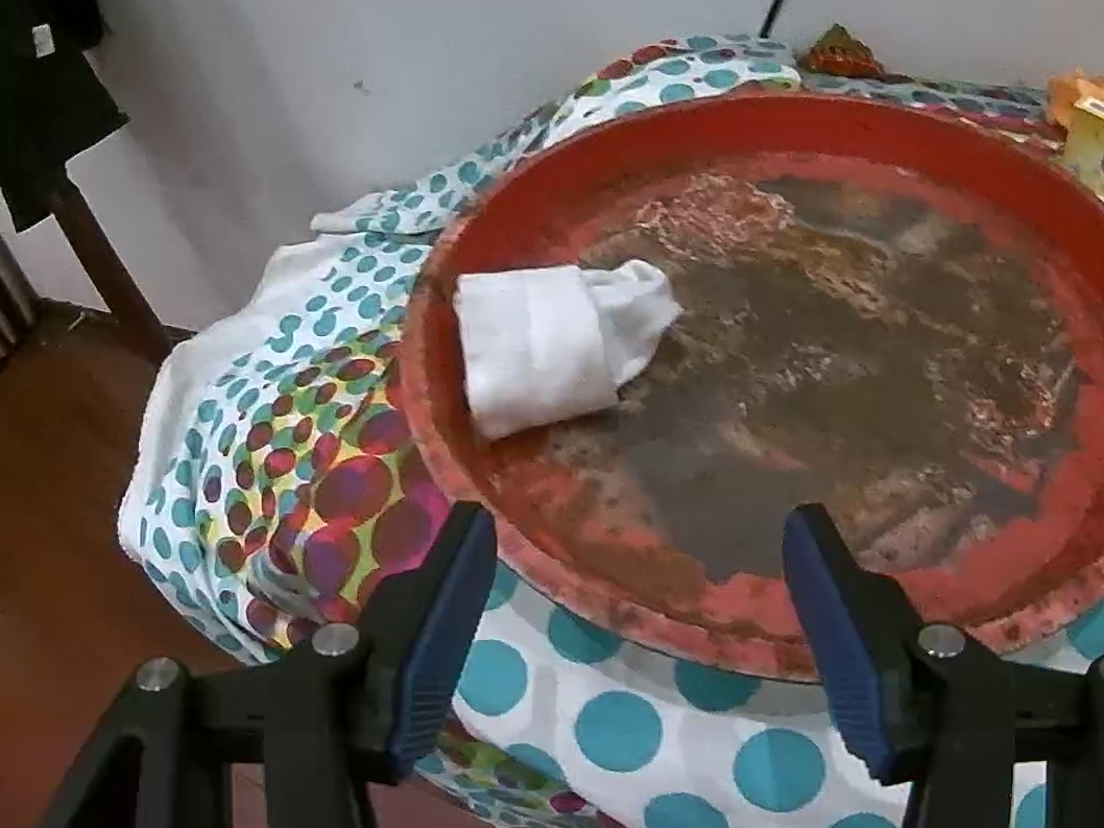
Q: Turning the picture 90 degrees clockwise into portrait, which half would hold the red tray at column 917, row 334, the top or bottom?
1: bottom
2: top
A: 1
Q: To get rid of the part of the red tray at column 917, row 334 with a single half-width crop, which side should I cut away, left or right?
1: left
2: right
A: 2
